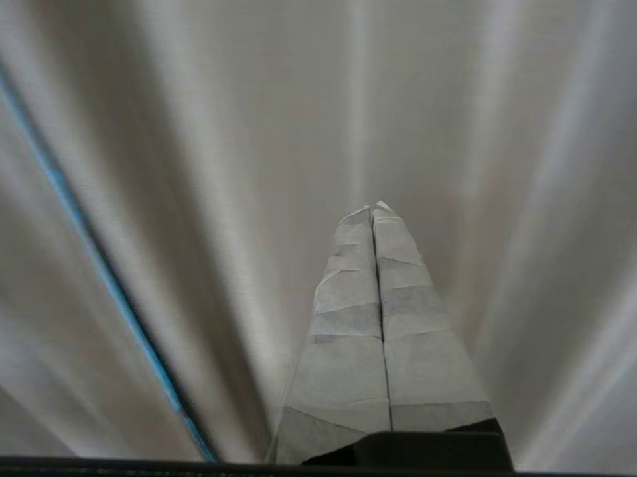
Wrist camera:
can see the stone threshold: N
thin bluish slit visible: Y
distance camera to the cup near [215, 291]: can't see any cup
